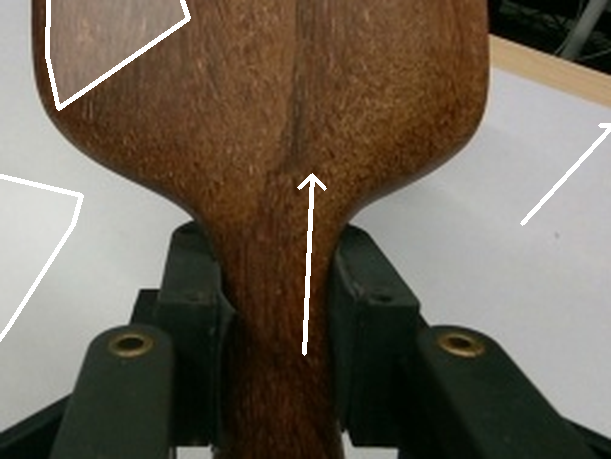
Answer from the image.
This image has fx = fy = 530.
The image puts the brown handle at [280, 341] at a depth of 0.08 m.
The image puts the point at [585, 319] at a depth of 0.26 m.
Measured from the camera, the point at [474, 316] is 0.25 m away.
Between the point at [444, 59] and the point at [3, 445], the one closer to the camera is the point at [3, 445].
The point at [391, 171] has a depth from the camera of 0.09 m.
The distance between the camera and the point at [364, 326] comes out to 0.07 m.
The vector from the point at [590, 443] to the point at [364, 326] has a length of 0.03 m.
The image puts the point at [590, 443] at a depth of 0.07 m.
